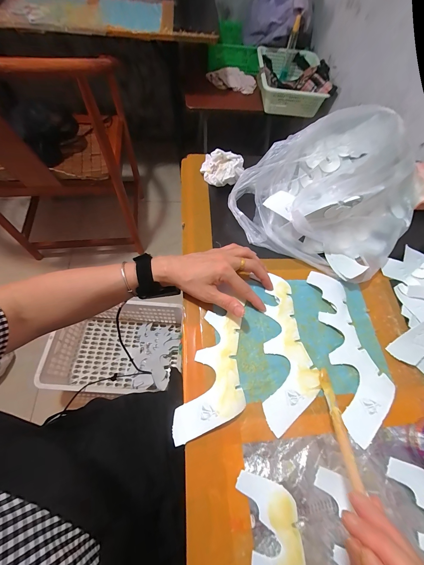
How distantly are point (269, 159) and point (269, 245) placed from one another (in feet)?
0.470

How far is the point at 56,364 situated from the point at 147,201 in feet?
3.267

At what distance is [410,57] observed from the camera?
591mm

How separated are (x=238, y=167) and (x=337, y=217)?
0.639 ft

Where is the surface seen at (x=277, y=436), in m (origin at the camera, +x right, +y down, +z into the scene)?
(0.078, 0.183, 0.280)

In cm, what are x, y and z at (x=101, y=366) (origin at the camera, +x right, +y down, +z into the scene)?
(-43.1, 33.0, 92.2)

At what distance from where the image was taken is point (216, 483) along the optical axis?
10.28 inches

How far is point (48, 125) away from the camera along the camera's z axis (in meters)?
0.750

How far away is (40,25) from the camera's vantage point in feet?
2.307

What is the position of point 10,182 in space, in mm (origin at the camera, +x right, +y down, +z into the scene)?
(-656, -325, 769)

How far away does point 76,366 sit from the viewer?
905mm

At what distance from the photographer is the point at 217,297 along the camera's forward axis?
32.0 cm

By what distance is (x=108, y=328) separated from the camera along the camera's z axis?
989 mm

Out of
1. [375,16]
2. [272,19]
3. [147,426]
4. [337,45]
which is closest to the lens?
[147,426]

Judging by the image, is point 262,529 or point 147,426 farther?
point 147,426

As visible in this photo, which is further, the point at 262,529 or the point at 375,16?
the point at 375,16

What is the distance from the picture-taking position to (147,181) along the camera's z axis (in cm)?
143.0

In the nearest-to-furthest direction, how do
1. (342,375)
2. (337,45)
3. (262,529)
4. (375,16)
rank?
(262,529) → (342,375) → (375,16) → (337,45)

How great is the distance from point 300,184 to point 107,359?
0.910m

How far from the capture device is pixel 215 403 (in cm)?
28.6

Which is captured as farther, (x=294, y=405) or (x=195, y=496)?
(x=294, y=405)

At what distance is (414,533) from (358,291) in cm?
28.5

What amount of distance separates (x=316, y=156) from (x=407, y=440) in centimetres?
42.8
